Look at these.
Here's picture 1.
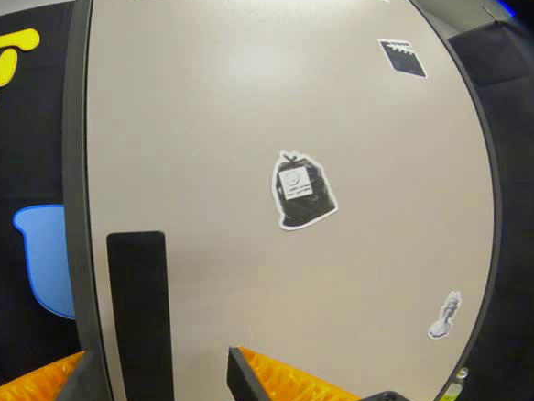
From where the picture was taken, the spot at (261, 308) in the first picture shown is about 206 mm away.
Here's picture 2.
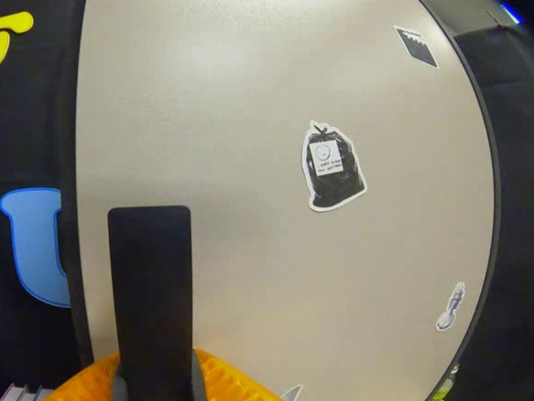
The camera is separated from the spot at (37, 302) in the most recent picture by 415 mm.
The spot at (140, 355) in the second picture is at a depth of 101 mm.
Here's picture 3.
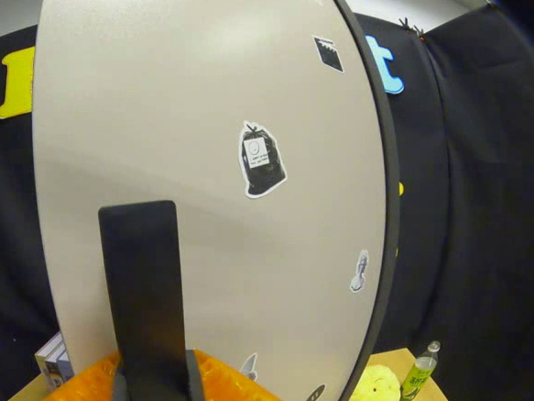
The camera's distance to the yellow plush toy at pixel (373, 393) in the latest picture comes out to 451 mm.
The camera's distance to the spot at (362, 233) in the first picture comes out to 239 mm.
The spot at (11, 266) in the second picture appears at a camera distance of 415 mm.
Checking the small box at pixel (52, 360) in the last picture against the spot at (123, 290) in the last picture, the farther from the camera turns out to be the small box at pixel (52, 360) in the last picture.
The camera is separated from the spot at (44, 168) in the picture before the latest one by 502 mm.
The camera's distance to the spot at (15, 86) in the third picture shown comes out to 651 mm.
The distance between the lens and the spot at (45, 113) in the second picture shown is 516 mm.
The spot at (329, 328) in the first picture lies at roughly 224 mm from the camera.
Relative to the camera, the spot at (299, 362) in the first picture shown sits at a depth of 213 mm.
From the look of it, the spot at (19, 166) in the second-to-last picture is 473 mm from the camera.
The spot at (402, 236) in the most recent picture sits 959 mm from the camera.
